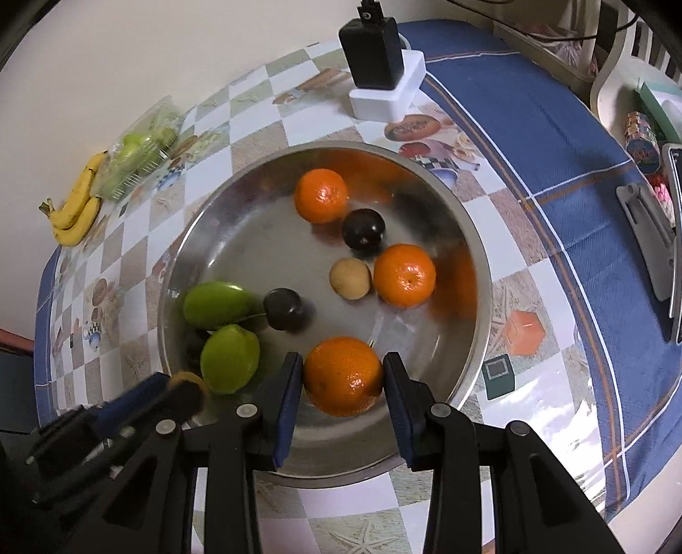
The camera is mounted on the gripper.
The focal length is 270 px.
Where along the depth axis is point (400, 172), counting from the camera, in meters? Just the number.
0.166
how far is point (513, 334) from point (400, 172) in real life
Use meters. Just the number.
0.126
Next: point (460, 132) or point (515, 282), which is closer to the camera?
point (515, 282)
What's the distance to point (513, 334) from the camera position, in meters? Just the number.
0.141
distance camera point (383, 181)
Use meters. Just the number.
0.179
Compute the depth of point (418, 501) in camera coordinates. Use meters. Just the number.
0.122
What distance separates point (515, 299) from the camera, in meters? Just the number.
0.147
